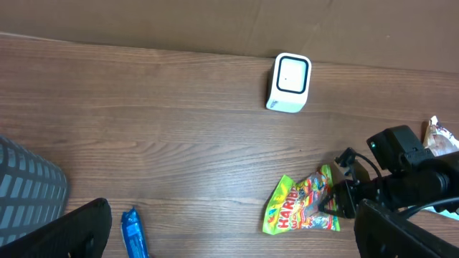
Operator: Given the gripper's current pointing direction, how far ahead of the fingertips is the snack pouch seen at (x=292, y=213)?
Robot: 29.6 centimetres
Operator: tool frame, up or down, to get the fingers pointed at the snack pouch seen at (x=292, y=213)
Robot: Down
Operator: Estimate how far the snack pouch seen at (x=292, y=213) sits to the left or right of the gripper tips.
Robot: Right 13.0 centimetres
